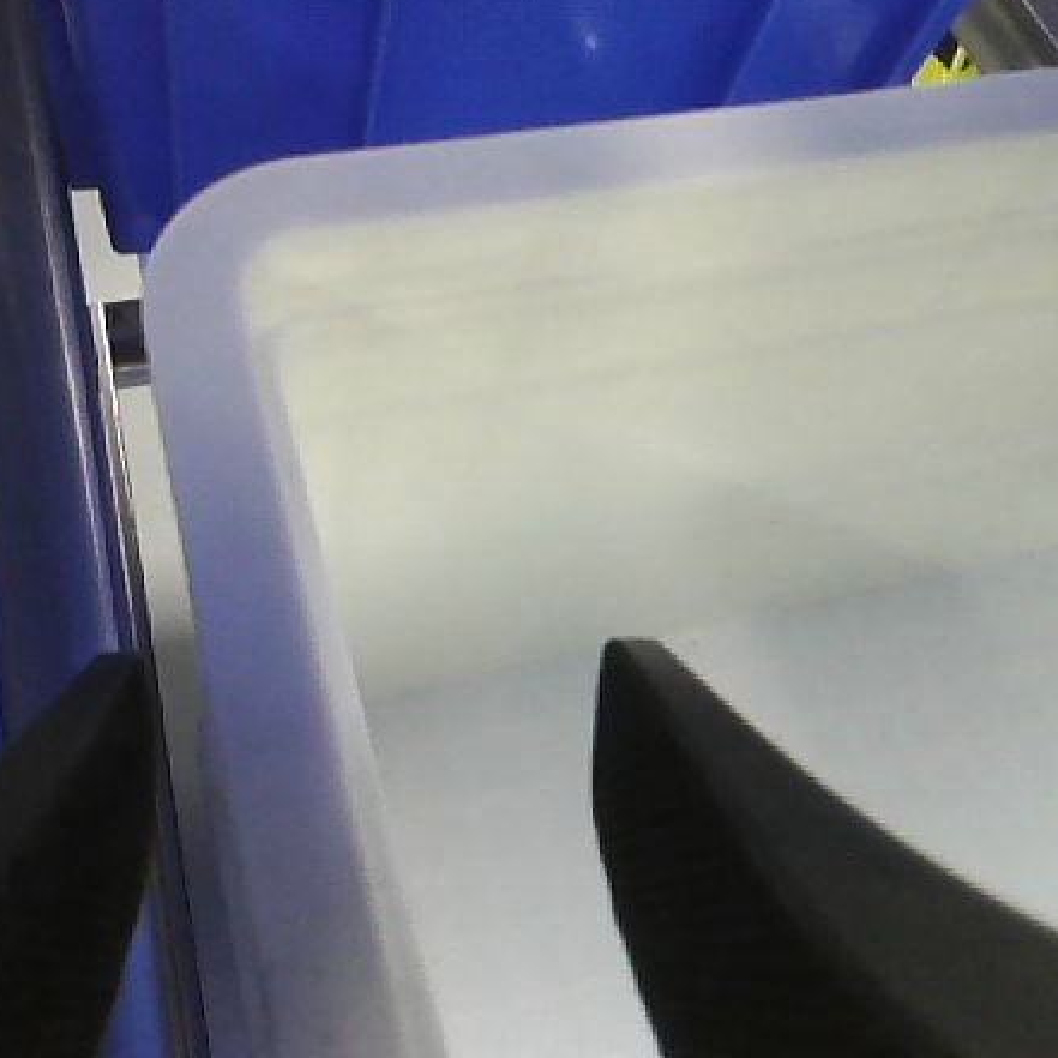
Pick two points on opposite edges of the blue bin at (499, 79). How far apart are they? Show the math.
Real size: about 30.9 cm
Edge pixels: (51, 79), (905, 79)
Size in pixels = 905 - 51 = 854 px
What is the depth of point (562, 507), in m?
0.28
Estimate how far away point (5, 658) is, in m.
0.31
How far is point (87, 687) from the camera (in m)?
0.11
